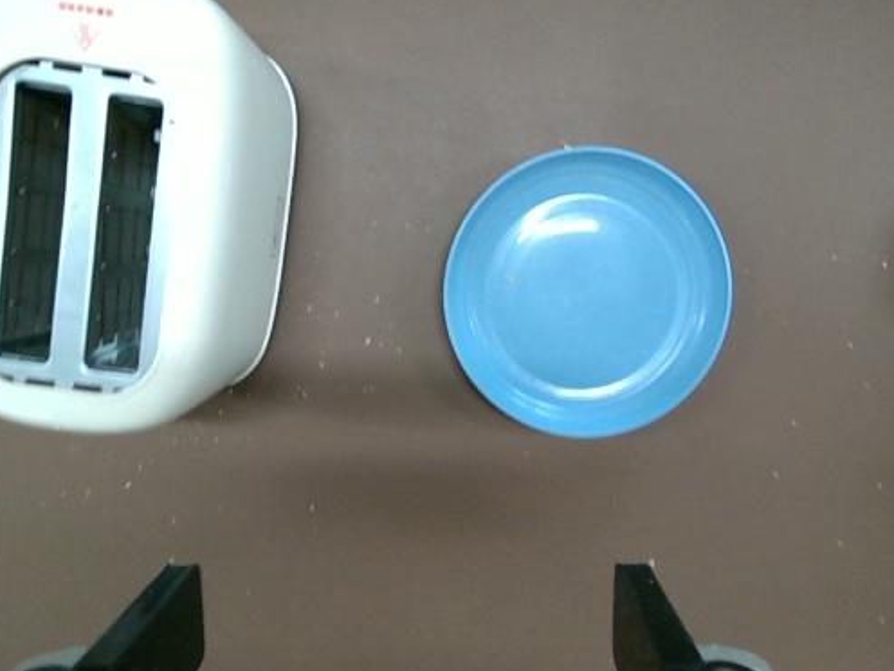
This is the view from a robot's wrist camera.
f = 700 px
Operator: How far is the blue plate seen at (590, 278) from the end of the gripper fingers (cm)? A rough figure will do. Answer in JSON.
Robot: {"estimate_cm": 36}
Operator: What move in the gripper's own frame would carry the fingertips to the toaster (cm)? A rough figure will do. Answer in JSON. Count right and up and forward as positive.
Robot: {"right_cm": -16, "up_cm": 8, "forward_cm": 18}
